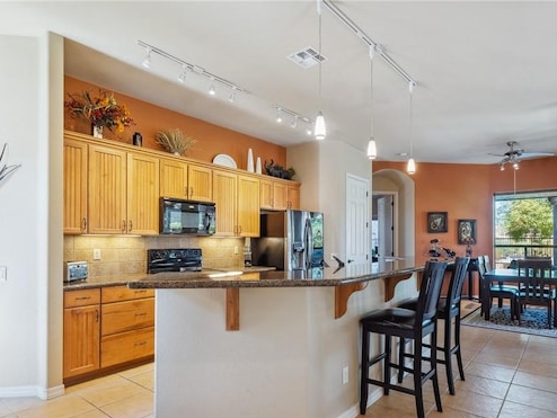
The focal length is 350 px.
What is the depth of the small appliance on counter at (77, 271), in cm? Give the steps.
Edge pixels: (64, 271), (88, 271)
True size ≈ 22.3 cm
Apparent size = 88 - 64 = 24 px
Depth = focal length × true size / apparent size = 350 × 22.3 / 24 = 325.2 cm
